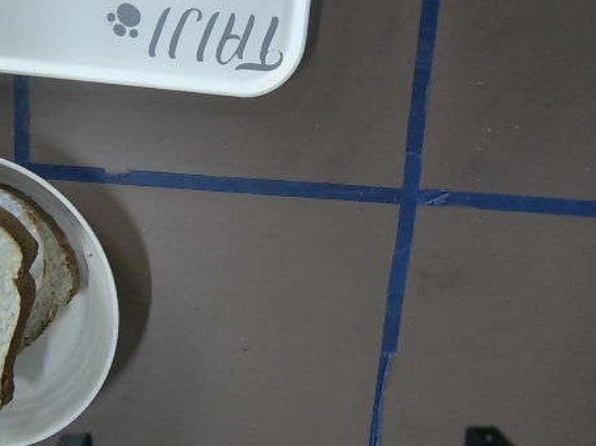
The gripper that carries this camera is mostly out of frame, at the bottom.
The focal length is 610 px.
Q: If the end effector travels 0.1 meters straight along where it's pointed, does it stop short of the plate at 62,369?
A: yes
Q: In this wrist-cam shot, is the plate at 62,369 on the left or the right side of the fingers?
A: left
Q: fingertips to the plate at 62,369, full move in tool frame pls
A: left by 0.126 meters / down by 0.069 meters / forward by 0.248 meters
